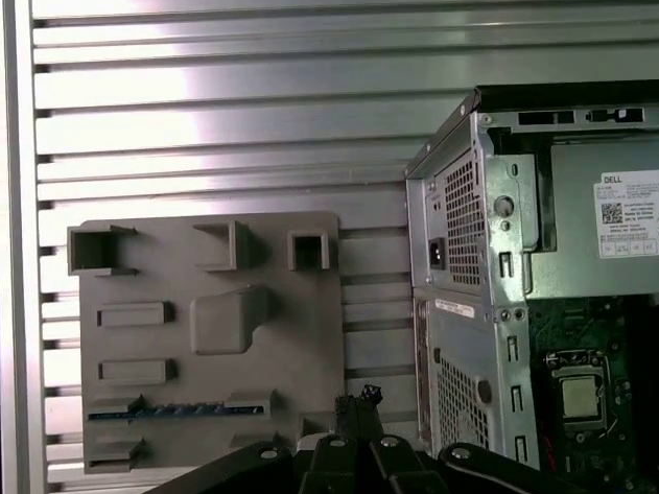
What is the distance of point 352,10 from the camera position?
36.7 centimetres

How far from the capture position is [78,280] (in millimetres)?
343

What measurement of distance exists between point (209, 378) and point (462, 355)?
0.694 feet

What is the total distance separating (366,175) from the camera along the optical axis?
14.12 inches

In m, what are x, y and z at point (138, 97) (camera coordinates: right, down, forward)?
(-0.166, -0.130, 0.358)

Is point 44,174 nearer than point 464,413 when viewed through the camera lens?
No

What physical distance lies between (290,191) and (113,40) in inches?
8.12

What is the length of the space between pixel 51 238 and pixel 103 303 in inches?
2.92

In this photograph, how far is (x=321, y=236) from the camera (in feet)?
1.024

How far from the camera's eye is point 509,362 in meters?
0.183

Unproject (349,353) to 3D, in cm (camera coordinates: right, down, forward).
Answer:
(1.7, 9.1, 35.1)

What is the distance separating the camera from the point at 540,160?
19.1cm

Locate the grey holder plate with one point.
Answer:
(211, 272)

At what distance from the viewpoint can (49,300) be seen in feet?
1.149

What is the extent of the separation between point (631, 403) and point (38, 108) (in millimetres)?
563

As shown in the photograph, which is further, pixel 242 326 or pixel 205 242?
pixel 205 242

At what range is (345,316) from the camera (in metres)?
0.353

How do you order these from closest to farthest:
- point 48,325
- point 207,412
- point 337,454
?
point 337,454 → point 207,412 → point 48,325
